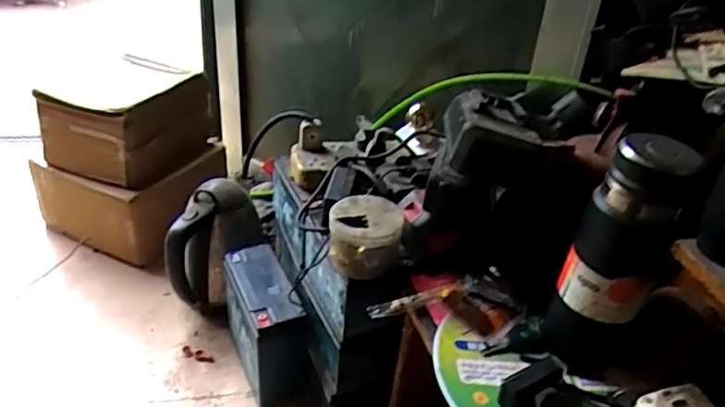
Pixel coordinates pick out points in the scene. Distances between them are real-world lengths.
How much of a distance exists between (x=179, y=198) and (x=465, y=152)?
61.0 centimetres

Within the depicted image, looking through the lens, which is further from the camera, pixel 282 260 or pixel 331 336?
pixel 282 260

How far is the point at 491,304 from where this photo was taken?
651mm

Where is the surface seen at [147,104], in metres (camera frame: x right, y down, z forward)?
(-0.369, -0.169, 1.004)

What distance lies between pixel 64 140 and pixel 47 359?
15.29 inches

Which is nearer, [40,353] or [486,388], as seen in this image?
[486,388]

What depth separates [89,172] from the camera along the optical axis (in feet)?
3.531

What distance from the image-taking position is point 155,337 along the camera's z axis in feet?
3.188

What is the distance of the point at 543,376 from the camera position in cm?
53.9

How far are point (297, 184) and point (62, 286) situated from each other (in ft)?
1.707

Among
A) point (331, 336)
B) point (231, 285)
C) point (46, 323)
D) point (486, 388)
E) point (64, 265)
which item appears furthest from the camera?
point (64, 265)

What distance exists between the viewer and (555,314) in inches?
23.79

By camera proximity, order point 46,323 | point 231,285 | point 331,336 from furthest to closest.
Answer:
point 46,323
point 231,285
point 331,336

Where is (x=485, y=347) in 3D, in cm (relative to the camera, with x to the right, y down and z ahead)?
(12.8, 14.9, 60.6)

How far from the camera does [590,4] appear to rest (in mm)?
762

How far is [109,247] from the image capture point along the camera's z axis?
1.113m

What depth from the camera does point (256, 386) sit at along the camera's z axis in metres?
0.890

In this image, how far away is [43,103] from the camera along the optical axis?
3.342ft

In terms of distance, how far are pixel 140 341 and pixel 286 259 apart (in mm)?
280

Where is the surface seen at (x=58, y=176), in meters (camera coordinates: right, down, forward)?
(-0.566, -0.051, 1.091)

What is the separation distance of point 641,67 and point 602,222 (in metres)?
0.262

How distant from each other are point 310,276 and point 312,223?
0.070 m

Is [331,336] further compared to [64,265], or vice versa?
[64,265]
